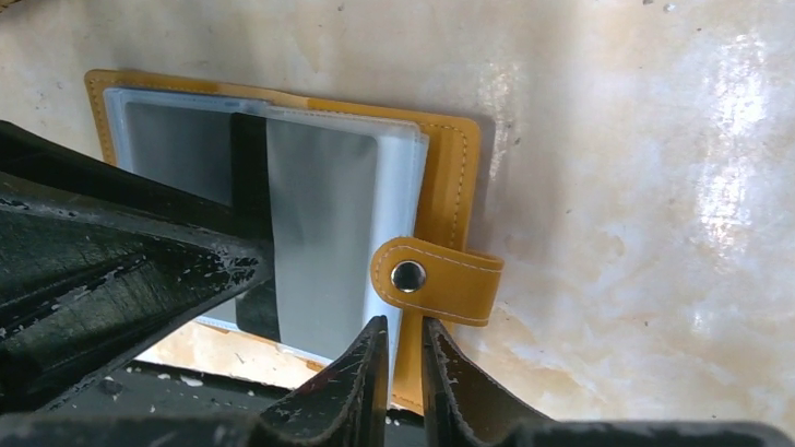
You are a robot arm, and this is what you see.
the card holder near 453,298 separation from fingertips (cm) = 2.3
